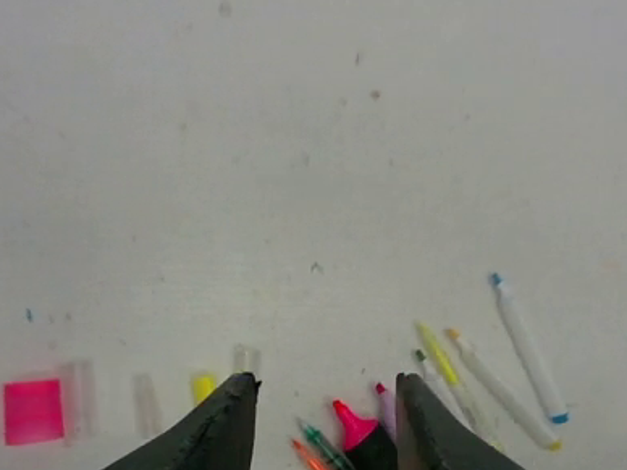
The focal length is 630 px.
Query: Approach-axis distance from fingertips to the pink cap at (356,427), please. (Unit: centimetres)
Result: Approximately 10.1 centimetres.
